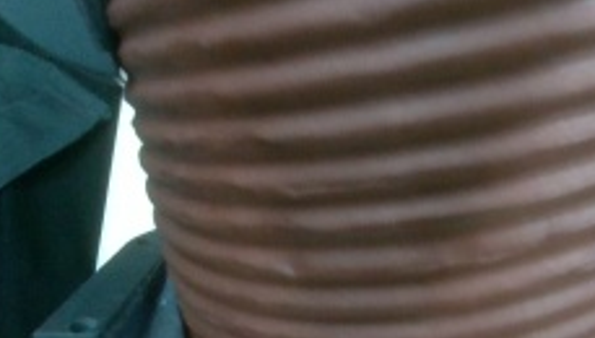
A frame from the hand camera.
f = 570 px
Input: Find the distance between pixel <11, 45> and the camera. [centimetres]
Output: 32.5 centimetres
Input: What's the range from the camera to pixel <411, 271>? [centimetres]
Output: 5.0 centimetres
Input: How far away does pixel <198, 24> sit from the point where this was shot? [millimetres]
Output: 48 millimetres
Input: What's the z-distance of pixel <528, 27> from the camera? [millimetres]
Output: 41 millimetres
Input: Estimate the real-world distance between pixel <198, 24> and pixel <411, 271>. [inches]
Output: 1.1 inches
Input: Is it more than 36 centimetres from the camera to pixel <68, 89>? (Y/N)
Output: N
